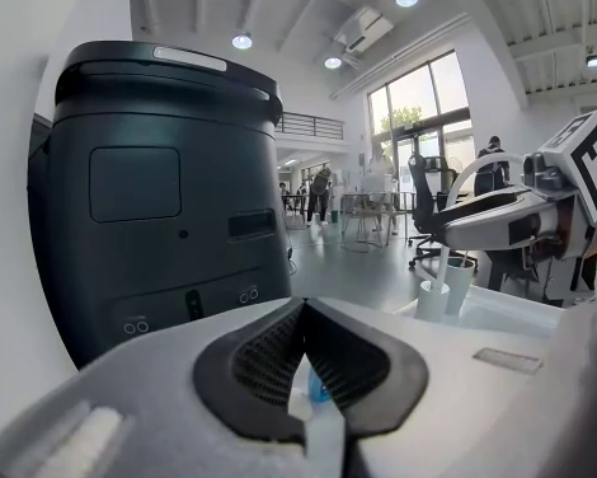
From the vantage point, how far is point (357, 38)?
309.1cm

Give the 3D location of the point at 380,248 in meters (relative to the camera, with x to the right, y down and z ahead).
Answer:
(1.123, 0.152, 2.545)

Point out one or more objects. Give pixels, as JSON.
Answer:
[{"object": "bottle", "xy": [316, 389]}]

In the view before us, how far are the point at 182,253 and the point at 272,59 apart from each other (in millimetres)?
6574

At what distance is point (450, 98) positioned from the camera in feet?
10.075

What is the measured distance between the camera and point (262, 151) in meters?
0.415

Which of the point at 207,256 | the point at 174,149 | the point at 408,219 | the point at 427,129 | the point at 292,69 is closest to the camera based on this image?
the point at 174,149

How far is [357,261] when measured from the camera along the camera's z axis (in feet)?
7.200

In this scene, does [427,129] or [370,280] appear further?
[427,129]

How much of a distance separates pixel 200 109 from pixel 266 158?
0.603 ft

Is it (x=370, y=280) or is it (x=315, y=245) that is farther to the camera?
(x=315, y=245)

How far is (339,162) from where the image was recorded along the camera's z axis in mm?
6311

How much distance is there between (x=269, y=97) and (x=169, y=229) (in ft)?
1.124

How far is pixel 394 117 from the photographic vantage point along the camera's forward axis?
470.7cm

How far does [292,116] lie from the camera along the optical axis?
524.8 cm

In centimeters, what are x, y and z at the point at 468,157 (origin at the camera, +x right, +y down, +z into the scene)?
(392.8, -172.4, 327.2)

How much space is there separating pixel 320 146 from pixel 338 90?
6.832ft

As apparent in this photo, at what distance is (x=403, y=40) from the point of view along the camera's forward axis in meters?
2.762
